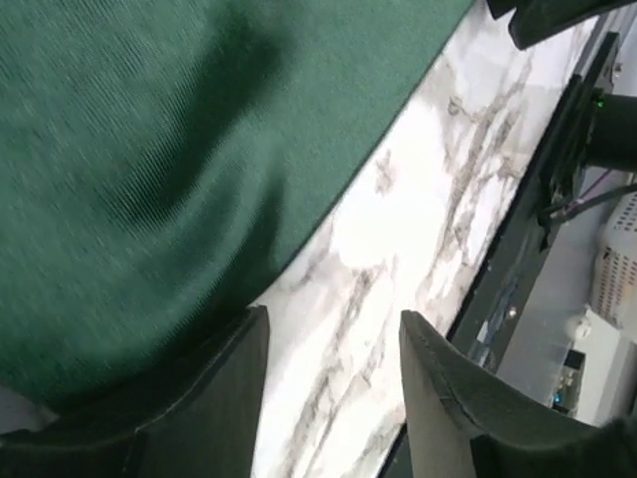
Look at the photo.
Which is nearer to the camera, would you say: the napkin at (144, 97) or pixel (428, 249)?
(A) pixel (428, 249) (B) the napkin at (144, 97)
B

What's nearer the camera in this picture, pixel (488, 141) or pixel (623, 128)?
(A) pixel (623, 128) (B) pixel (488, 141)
B

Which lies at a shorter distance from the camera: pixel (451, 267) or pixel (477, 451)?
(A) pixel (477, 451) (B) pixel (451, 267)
A

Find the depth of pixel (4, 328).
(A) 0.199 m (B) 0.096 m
B

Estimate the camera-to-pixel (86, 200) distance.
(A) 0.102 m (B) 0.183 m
A

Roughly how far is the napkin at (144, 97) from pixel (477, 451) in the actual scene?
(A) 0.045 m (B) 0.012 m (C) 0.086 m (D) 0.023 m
C

